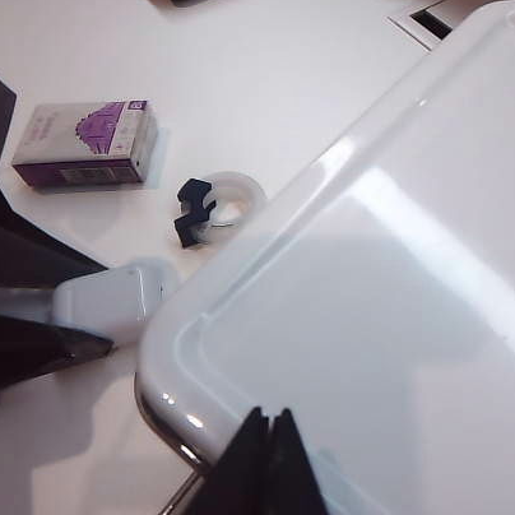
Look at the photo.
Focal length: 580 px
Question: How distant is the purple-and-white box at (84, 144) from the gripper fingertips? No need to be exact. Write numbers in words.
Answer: Twelve inches.

